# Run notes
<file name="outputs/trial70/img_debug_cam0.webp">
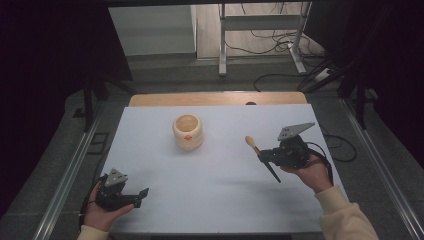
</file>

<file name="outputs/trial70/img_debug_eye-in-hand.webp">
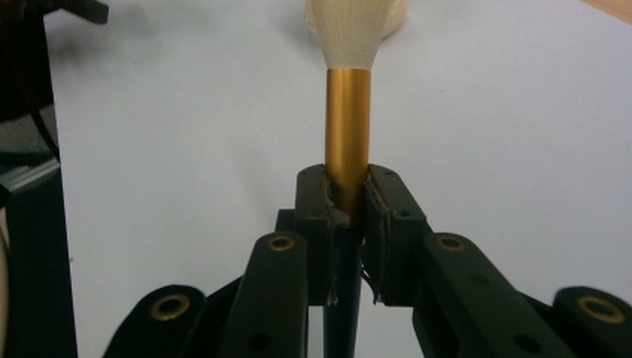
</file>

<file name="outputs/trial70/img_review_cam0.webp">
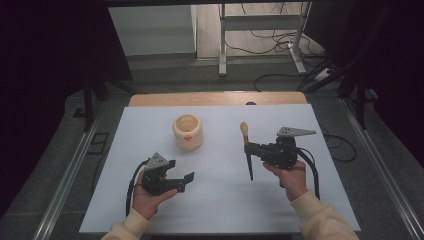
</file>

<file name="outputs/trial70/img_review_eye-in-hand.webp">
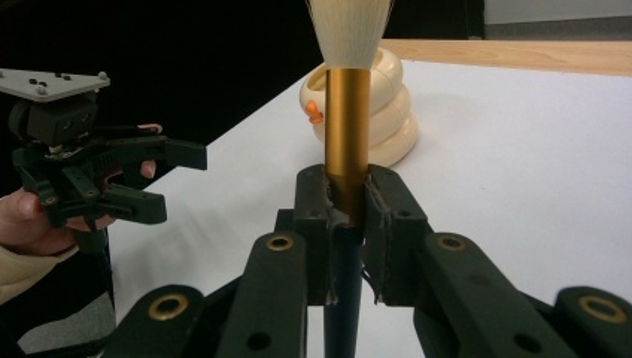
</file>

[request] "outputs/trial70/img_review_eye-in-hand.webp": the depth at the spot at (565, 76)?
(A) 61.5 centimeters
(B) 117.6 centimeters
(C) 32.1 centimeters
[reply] (C)
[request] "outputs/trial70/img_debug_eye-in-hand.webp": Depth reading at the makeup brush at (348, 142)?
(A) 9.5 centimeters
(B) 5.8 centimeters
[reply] (A)
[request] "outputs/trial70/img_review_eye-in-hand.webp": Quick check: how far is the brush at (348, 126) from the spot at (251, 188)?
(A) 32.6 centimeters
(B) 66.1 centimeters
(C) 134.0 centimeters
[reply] (A)
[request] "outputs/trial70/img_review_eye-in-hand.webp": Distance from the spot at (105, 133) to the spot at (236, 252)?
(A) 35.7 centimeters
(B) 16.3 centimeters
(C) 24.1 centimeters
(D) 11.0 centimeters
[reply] (B)
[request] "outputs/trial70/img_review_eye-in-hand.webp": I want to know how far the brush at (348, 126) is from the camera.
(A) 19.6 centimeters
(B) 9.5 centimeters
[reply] (B)
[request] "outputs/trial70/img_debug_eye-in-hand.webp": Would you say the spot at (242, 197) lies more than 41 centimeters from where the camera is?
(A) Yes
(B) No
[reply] (B)
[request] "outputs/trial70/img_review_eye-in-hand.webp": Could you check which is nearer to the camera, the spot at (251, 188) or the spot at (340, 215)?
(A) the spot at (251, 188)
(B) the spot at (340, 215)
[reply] (B)
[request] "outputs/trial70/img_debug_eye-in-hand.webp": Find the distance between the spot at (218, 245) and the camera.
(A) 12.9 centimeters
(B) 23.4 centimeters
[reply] (B)
